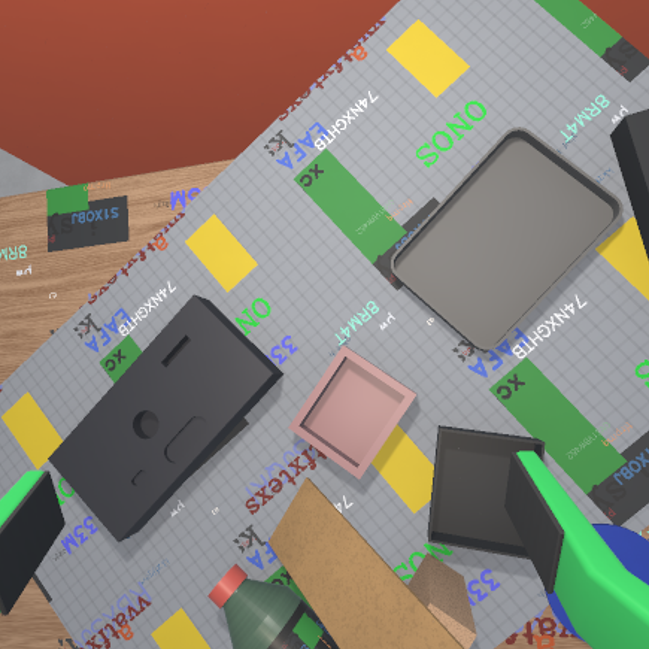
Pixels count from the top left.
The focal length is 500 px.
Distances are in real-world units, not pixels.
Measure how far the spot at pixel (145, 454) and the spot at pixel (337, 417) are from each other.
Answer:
Around 16 centimetres.
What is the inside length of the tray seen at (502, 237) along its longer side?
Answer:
Around 14 centimetres.
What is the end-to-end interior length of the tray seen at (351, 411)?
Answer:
Around 7 centimetres.
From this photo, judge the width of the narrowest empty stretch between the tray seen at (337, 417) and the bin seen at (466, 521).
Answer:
Around 3 centimetres.
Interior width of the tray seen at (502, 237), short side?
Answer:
Around 10 centimetres.
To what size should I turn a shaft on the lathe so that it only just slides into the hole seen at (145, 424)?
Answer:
Around 2 centimetres.
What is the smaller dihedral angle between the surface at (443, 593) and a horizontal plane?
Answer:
Around 90°.
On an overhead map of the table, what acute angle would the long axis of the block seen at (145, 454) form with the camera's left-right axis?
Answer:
Around 47°.
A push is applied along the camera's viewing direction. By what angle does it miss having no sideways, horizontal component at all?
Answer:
Around 12°.
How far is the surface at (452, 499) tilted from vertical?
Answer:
Around 90°.
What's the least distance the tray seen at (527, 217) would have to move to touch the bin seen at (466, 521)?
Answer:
Around 6 centimetres.
